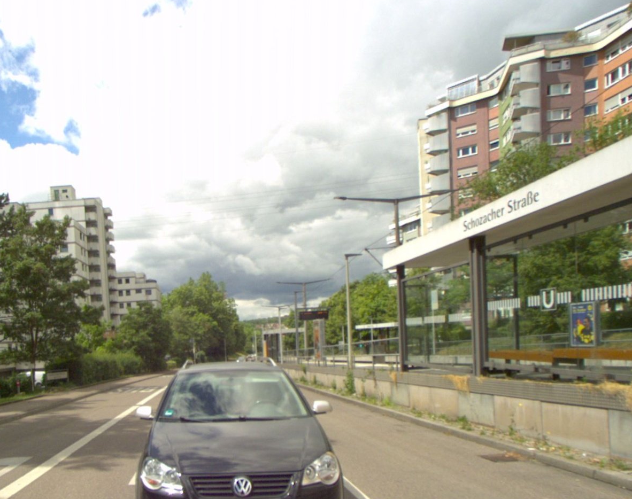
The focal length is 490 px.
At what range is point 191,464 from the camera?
326 cm

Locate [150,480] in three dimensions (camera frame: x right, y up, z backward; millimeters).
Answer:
(-1183, -1640, -3116)

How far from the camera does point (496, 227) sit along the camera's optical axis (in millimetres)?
8975

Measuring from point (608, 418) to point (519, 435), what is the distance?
6.04 feet

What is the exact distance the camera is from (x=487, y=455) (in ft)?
25.6

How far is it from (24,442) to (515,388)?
372 inches

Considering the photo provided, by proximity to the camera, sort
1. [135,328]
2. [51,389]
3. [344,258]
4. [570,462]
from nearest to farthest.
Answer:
1. [570,462]
2. [344,258]
3. [51,389]
4. [135,328]

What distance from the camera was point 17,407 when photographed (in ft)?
48.5

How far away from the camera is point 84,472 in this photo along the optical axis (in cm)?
629

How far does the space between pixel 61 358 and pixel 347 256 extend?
19.6 meters

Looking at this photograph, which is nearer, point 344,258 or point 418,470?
point 418,470

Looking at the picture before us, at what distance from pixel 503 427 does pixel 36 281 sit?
68.4 ft

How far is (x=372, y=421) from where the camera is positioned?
11.6 metres

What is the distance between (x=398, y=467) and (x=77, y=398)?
52.5 feet

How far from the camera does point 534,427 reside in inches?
308

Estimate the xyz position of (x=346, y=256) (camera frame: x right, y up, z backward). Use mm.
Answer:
(869, -344, -18138)

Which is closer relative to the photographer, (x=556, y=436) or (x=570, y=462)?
(x=570, y=462)

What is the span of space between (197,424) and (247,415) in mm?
655

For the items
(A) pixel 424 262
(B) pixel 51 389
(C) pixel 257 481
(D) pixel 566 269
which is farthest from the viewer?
(D) pixel 566 269

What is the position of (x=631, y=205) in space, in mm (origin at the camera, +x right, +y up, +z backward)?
(3900, 416, -7712)

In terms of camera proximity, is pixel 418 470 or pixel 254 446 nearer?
pixel 254 446

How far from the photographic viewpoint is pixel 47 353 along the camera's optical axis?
916 inches

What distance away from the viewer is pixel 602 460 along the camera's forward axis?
21.7 ft
